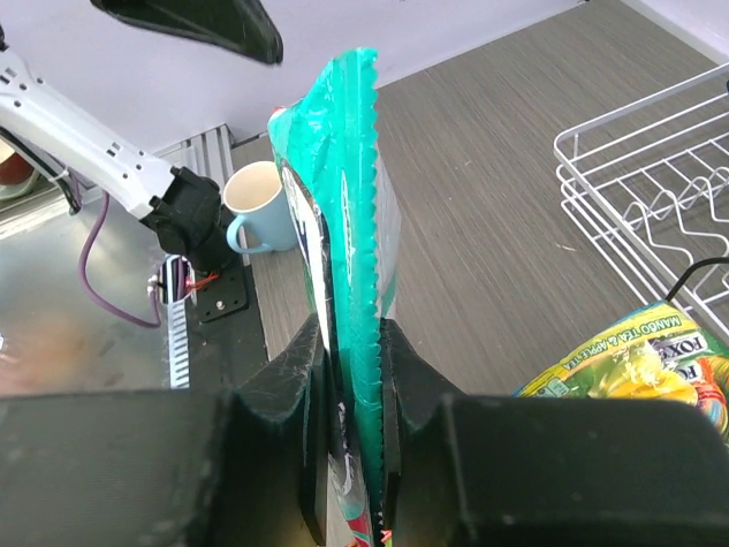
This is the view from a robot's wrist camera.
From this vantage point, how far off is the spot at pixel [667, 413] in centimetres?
about 3.3 centimeters

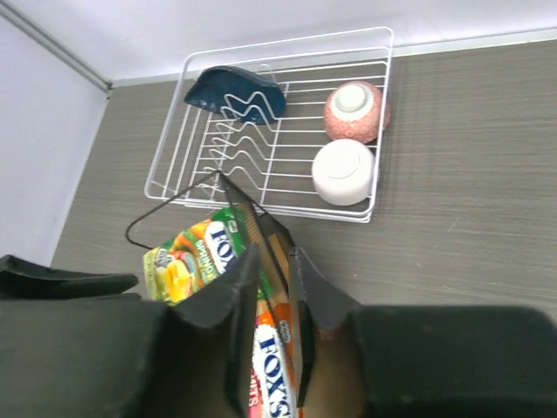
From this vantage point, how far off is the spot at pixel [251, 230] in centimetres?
about 43.3 centimeters

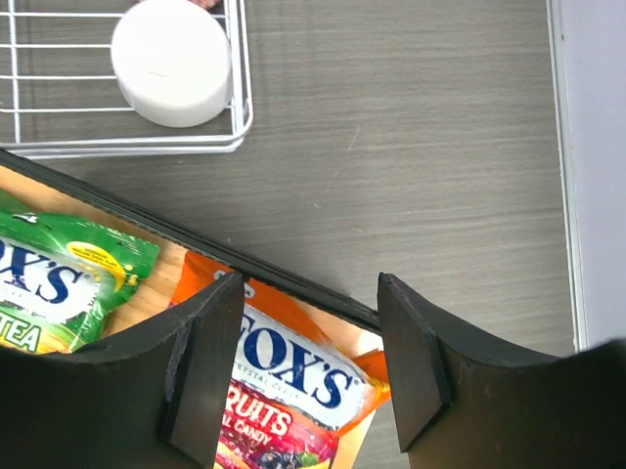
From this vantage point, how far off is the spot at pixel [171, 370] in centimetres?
about 7.6 centimeters

